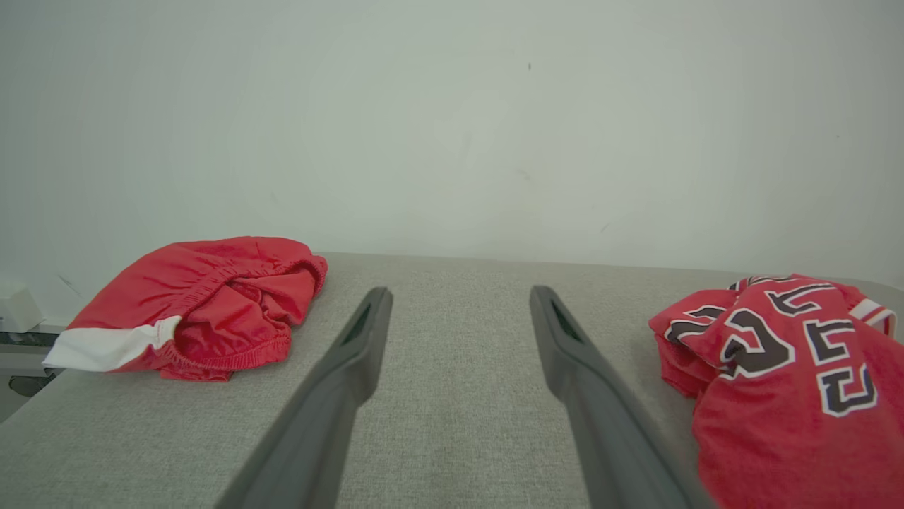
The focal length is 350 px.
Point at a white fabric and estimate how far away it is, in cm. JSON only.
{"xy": [89, 348], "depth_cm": 23.1}
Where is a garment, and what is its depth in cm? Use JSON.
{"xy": [193, 315], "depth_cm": 25.1}
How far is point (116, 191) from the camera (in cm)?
59.0
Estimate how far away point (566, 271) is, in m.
0.435
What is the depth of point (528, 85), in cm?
53.7
